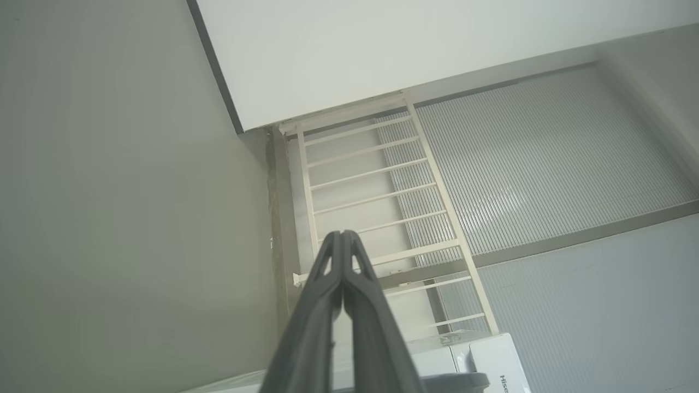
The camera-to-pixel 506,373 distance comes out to 477 mm.
